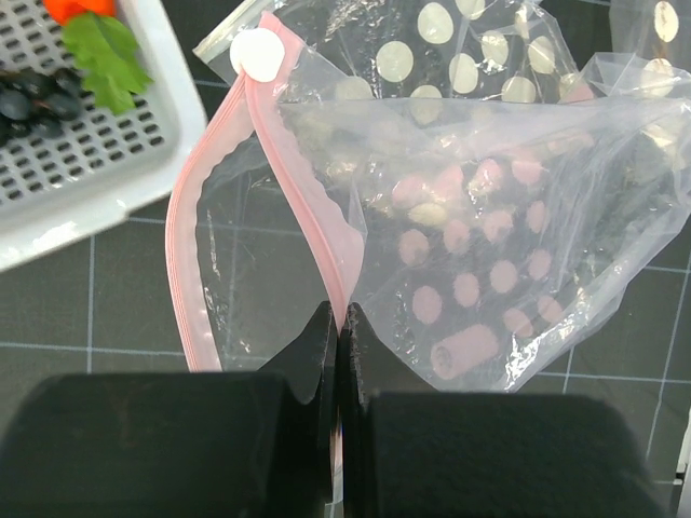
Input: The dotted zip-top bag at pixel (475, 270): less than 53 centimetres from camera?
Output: Yes.
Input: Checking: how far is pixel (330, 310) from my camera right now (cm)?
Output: 12.8 centimetres.
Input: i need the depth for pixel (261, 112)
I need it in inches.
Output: 5.6 inches.
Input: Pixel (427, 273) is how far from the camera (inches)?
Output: 12.3 inches.
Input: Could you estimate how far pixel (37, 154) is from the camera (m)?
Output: 0.313 metres.
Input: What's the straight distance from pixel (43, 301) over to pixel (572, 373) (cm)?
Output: 46.5 centimetres.
